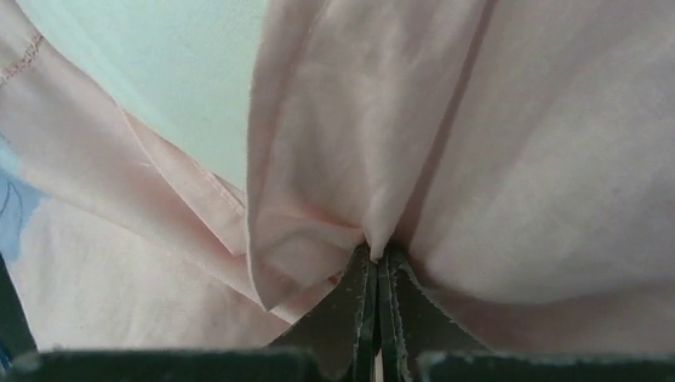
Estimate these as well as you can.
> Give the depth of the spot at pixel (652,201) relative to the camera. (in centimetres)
11.1cm or so.
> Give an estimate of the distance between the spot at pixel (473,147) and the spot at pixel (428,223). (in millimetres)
About 22mm apart.
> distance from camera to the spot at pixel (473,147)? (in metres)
Roughly 0.122m from the viewpoint.
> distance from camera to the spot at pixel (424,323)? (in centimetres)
It's roughly 8.8cm from the lens.
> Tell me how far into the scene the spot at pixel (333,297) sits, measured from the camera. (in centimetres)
Its depth is about 10.3cm.
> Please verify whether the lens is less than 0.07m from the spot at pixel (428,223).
no
